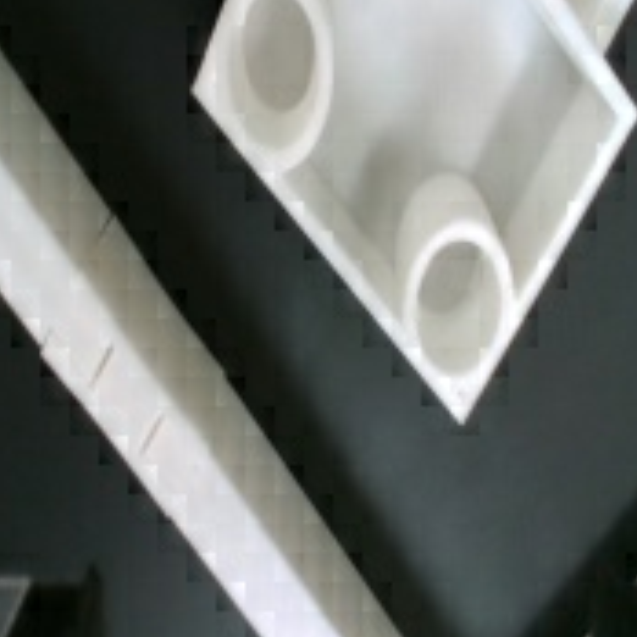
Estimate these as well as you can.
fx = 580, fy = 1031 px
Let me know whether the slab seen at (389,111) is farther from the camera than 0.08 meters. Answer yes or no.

Yes.

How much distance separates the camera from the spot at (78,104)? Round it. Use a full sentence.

The spot at (78,104) is at a depth of 0.19 meters.

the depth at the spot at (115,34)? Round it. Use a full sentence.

In camera coordinates, the spot at (115,34) has a depth of 0.19 meters.

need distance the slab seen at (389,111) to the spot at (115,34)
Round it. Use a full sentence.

The distance separating the slab seen at (389,111) and the spot at (115,34) is roughly 0.09 meters.

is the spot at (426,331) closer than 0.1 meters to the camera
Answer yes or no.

No.

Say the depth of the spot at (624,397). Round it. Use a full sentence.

The estimated depth of the spot at (624,397) from the camera is 0.21 meters.

